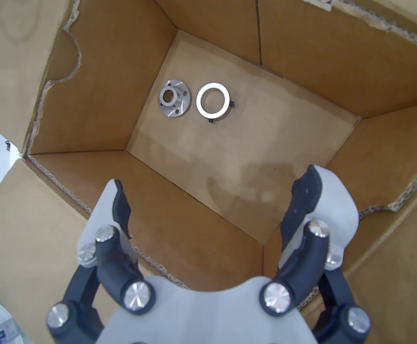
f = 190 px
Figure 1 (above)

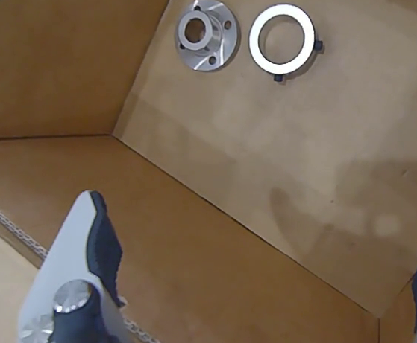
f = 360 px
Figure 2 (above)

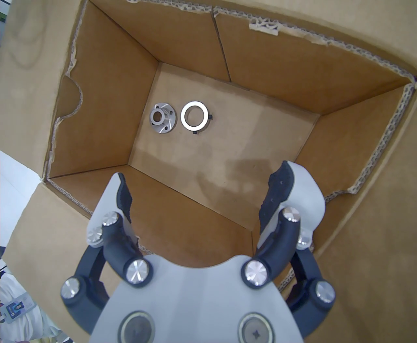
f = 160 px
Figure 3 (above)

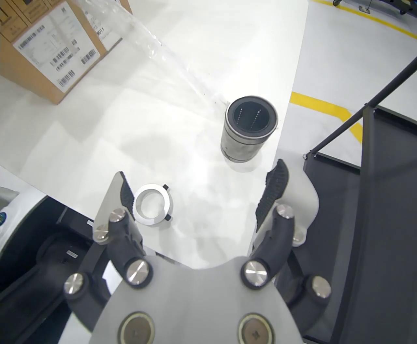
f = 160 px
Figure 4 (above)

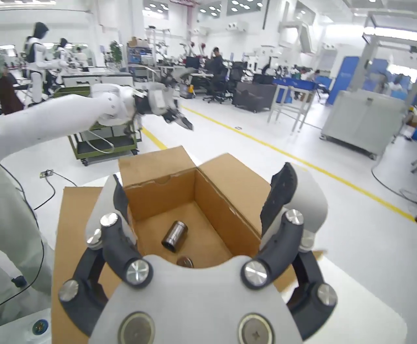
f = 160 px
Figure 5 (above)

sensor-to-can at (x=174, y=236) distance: 429 millimetres.
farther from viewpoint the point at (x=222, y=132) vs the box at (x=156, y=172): The point at (x=222, y=132).
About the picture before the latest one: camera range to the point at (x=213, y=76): 256 millimetres.
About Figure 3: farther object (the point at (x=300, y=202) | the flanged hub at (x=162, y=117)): The flanged hub at (x=162, y=117).
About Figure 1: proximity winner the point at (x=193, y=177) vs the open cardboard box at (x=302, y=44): The open cardboard box at (x=302, y=44).
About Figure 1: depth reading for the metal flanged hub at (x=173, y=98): 274 millimetres.
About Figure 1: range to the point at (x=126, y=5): 196 millimetres.
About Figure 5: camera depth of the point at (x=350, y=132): 2326 millimetres.
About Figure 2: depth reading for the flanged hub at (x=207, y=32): 280 millimetres.
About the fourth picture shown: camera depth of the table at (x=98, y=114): 249 millimetres.
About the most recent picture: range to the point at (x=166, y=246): 434 millimetres.
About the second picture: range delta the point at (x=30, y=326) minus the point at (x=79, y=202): -30 millimetres.
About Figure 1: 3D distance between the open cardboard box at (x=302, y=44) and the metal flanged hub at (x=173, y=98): 181 millimetres.
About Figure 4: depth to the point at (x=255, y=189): 197 millimetres.
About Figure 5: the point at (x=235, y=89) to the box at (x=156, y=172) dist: 3950 millimetres.
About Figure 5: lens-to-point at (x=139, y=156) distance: 510 millimetres.
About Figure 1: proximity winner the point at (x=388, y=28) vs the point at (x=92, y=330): The point at (x=92, y=330).
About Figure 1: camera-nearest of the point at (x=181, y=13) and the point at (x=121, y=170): The point at (x=181, y=13).
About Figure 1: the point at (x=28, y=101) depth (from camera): 182 millimetres.
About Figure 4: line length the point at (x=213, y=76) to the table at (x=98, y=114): 198 millimetres.
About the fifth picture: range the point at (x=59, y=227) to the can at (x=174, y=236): 254 millimetres.
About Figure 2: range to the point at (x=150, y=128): 338 millimetres.
